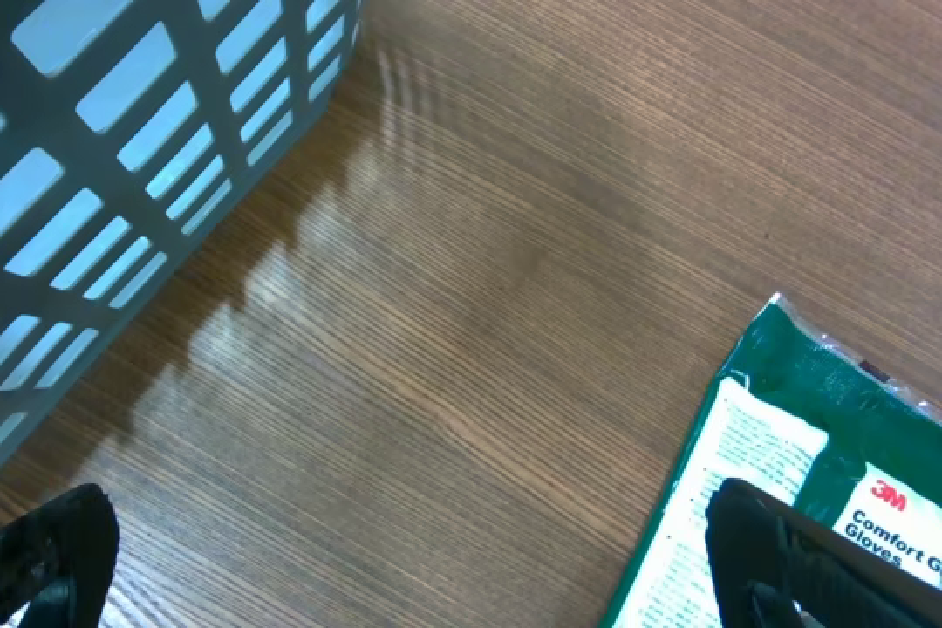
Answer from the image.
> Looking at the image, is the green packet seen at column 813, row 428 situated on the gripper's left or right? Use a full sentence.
To center on the green packet seen at column 813, row 428, the arm must translate right.
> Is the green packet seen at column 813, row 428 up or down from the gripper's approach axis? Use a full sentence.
In gripper coordinates, the vertical direction toward the green packet seen at column 813, row 428 is down.
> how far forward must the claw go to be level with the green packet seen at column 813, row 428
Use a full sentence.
Ignoring sideways offset, the green packet seen at column 813, row 428 is ahead of the fingertips along the gripper's pointing direction by 138 millimetres.
